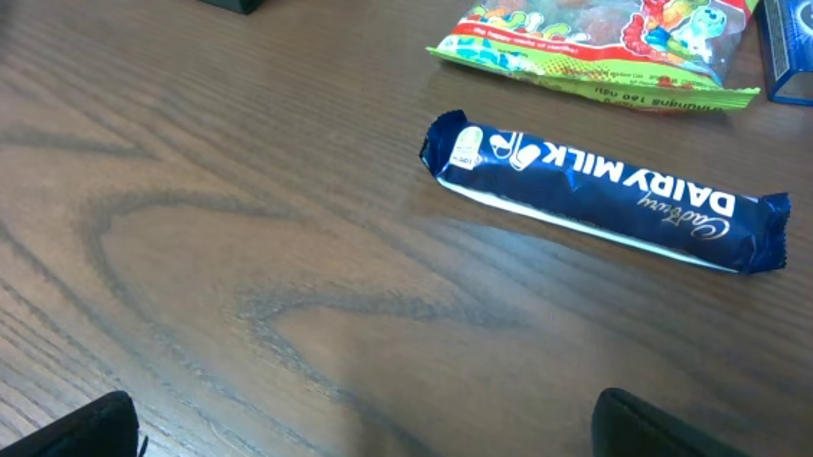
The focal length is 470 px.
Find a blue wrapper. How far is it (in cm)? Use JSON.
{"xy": [558, 185], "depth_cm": 18.9}
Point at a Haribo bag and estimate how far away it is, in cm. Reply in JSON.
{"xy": [632, 52], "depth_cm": 21.9}
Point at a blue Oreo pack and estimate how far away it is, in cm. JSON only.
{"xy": [789, 64], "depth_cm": 22.1}
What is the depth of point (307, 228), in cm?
21.3
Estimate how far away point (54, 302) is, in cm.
20.5
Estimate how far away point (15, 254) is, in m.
0.22
